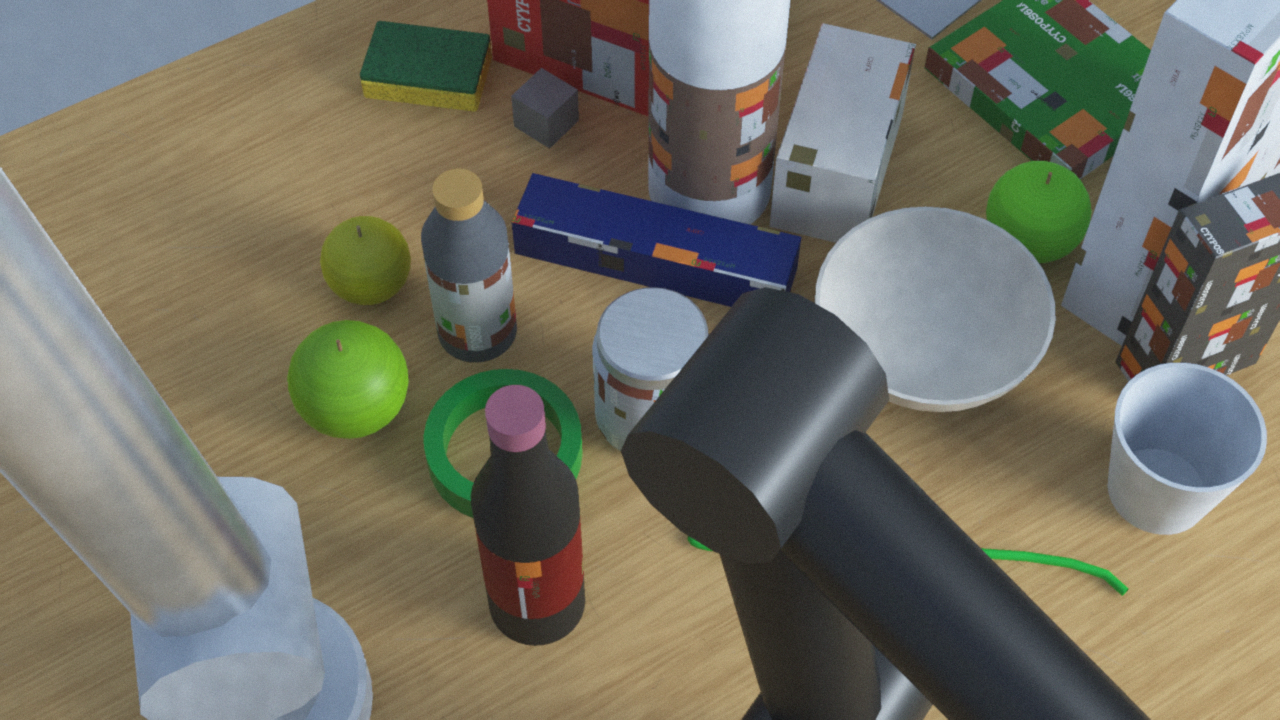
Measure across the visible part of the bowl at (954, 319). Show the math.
Physical size ≈ 14.9 cm
Endpoints: (877, 216), (1008, 391)
Size in pixels = √((1008 − 877)² + (391 − 216)²) = 219 px
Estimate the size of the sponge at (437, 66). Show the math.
Physical size ≈ 9.1 cm
Endpoints: (365, 58), (487, 73)
Size in pixels = √((487 − 365)² + (73 − 58)²) = 123 px
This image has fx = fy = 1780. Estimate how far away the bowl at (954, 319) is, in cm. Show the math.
Depth = focal length × physical size ÷ size in pixels = 1780 × 14.9 ÷ 219 = 121.1 cm
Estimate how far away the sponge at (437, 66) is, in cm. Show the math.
Depth = focal length × physical size ÷ size in pixels = 1780 × 9.1 ÷ 123 = 131.7 cm
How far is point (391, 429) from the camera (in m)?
1.169
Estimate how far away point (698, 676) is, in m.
1.077
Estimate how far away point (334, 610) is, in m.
1.100
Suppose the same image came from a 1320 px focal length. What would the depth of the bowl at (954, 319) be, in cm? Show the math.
Depth = focal length × physical size ÷ size in pixels = 1320 × 14.9 ÷ 219 = 89.8 cm
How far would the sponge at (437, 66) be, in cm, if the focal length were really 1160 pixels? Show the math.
Depth = focal length × physical size ÷ size in pixels = 1160 × 9.1 ÷ 123 = 85.8 cm
